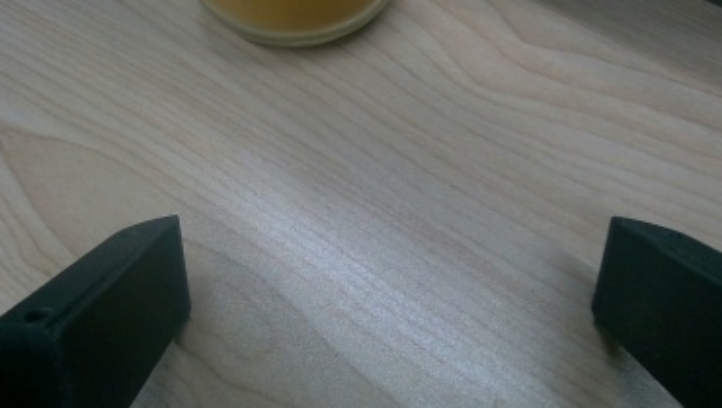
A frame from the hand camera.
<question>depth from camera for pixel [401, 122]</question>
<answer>~11.9 centimetres.</answer>
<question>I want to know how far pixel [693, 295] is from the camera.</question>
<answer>~6.4 centimetres.</answer>
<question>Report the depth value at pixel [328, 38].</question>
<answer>~12.2 centimetres.</answer>
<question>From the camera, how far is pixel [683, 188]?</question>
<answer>~11.0 centimetres.</answer>
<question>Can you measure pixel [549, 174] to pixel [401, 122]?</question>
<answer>~4.2 centimetres.</answer>
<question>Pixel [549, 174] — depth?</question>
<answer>~11.1 centimetres.</answer>
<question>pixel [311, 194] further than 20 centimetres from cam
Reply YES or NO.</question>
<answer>NO.</answer>
